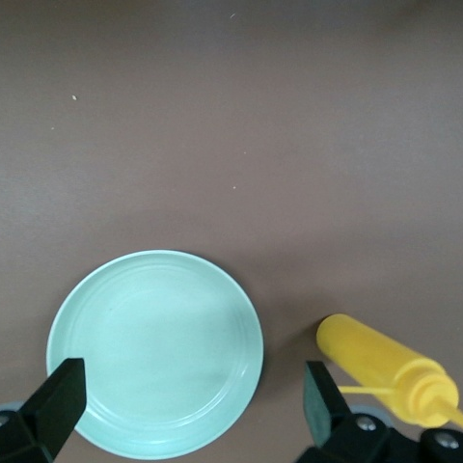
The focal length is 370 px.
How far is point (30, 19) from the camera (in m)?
0.348
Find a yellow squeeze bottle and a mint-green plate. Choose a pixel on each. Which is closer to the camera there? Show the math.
Yellow squeeze bottle: pixel (408, 381), depth ≈ 25.9 cm
Mint-green plate: pixel (161, 325), depth ≈ 36.7 cm
Compare the depths: 25.9 < 36.7
Closer to the camera: yellow squeeze bottle
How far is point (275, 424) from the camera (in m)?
0.393
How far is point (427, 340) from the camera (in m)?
0.414
